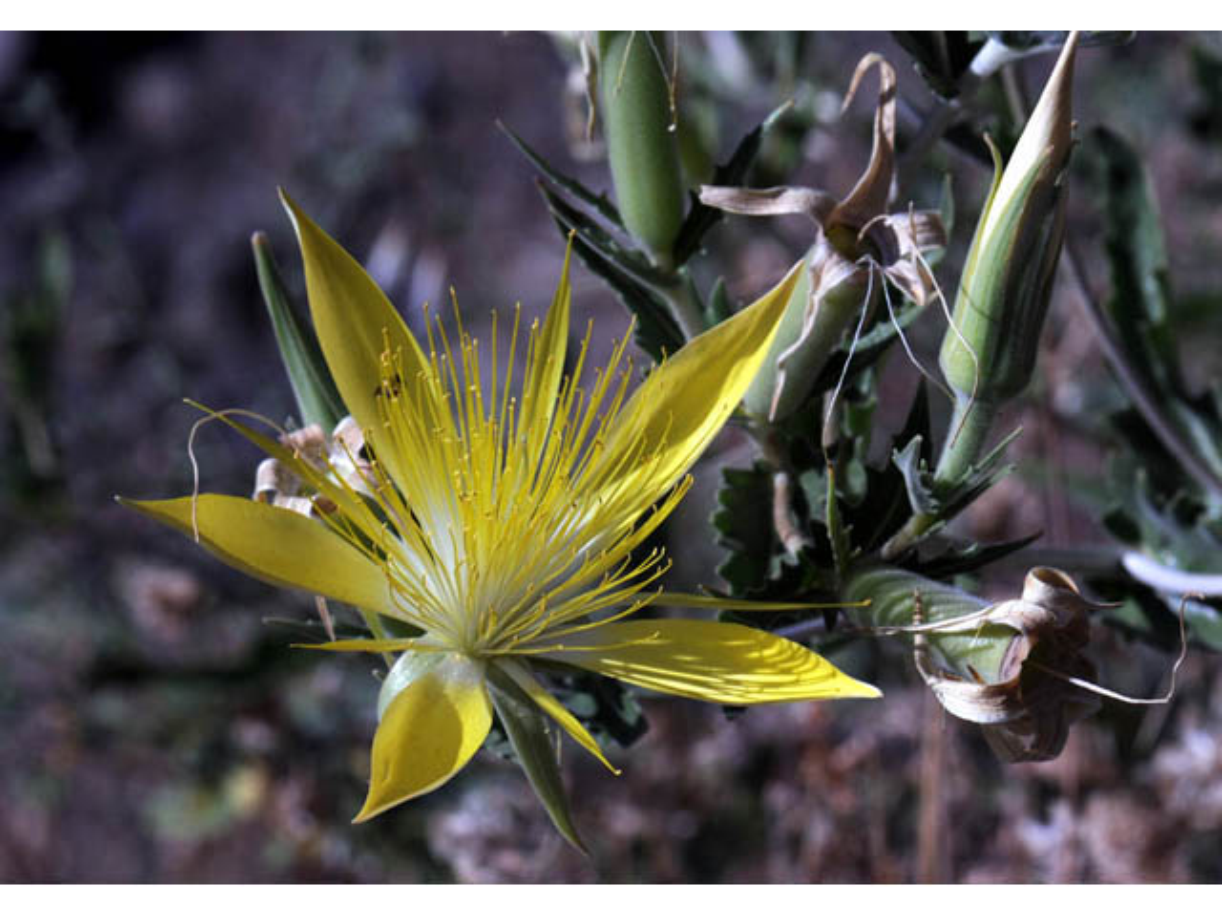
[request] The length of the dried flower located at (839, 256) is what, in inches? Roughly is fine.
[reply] around 2 in
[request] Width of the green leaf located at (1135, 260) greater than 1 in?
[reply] No
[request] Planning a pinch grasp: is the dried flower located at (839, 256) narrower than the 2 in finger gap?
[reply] Yes
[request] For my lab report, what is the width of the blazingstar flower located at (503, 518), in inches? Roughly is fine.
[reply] About 5 in, judging by the image.
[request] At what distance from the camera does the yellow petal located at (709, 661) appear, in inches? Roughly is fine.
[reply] The depth is 11 in.
